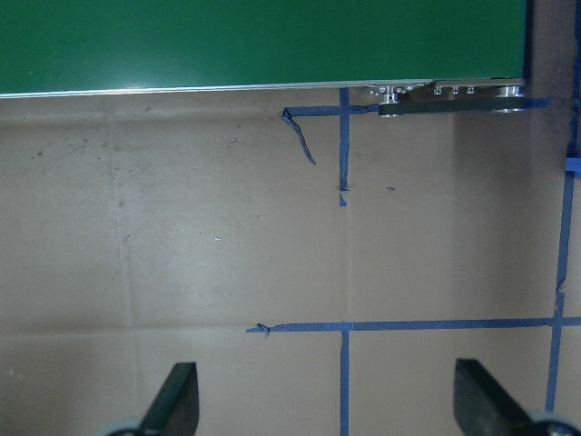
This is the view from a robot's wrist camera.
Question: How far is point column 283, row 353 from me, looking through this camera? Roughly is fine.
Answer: 0.49 m

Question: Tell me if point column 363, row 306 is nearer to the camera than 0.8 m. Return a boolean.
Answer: true

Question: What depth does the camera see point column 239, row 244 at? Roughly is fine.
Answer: 0.47 m

